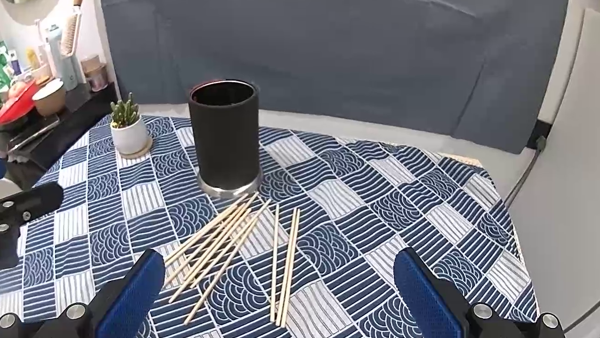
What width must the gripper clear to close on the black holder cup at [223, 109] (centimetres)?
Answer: It measures about 10.0 centimetres.
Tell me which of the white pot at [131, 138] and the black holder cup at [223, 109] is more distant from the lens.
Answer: Looks like the white pot.
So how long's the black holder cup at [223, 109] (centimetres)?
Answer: My estimate is 19.7 centimetres.
